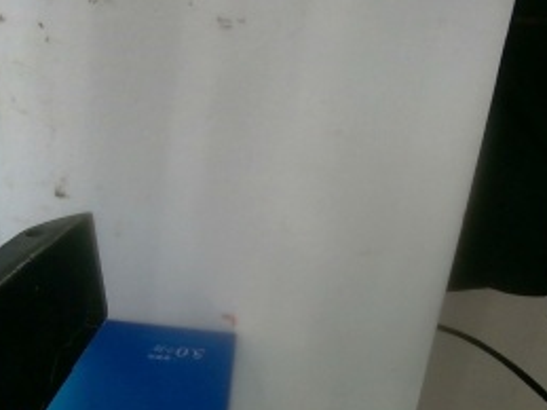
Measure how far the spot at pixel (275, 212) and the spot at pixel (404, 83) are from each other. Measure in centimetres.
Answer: Approx. 11.0 cm.
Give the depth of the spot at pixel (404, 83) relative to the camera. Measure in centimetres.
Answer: Approx. 27.1 cm.
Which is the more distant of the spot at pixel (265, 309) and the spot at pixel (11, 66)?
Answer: The spot at pixel (265, 309).
